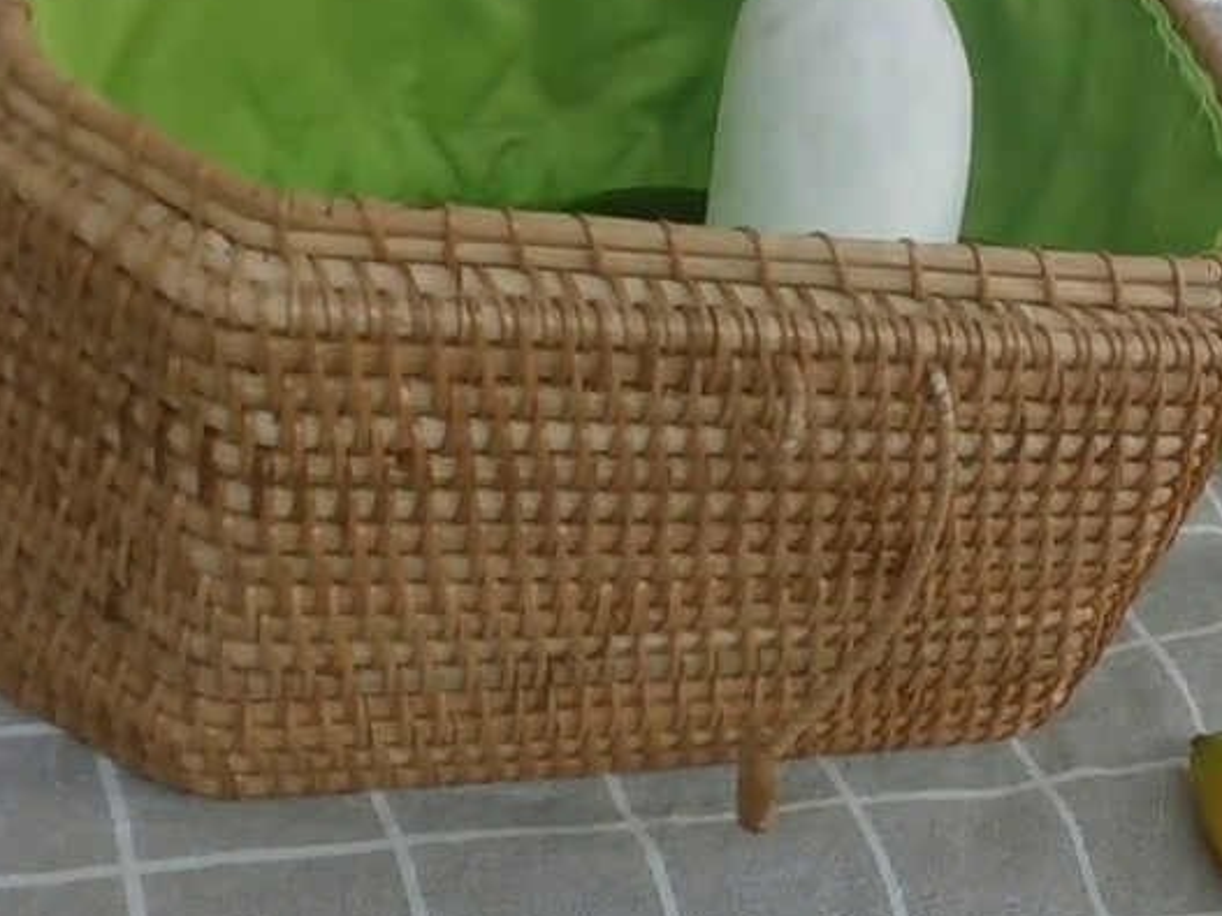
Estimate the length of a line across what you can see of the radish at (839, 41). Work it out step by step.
Physical size ≈ 4.7 cm
Opposite edges: (733, 34), (964, 50)
Size in the image = √((964 - 733)² + (50 - 34)²) = 232 px
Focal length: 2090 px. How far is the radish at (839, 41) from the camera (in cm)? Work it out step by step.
Depth = focal length · physical size / size in the image = 2090 · 4.7 / 232 = 42.3 cm
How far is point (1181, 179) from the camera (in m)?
0.452
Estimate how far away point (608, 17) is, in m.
0.475
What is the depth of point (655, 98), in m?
0.493
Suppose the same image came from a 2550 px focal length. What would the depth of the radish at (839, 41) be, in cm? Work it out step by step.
Depth = focal length · physical size / size in the image = 2550 · 4.7 / 232 = 51.7 cm
